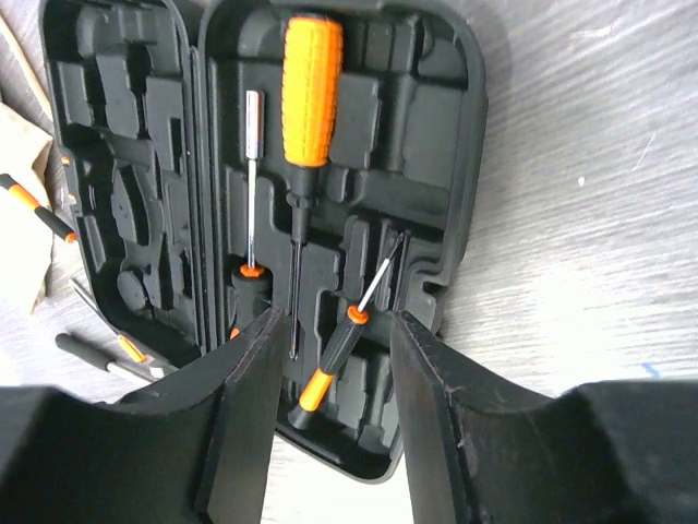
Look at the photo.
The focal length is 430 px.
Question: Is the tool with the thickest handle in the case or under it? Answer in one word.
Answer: In

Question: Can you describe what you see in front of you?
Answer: An open black molded tool case holding a few orange-and-black screwdrivers lies on a grey streaked surface, with more tools and a pale cloth-like item off to the left.

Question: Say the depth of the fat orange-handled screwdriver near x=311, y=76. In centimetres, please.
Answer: 18.3 centimeters

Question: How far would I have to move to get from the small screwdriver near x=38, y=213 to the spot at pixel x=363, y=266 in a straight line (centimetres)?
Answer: 35.6 centimeters

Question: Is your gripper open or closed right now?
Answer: It's open.

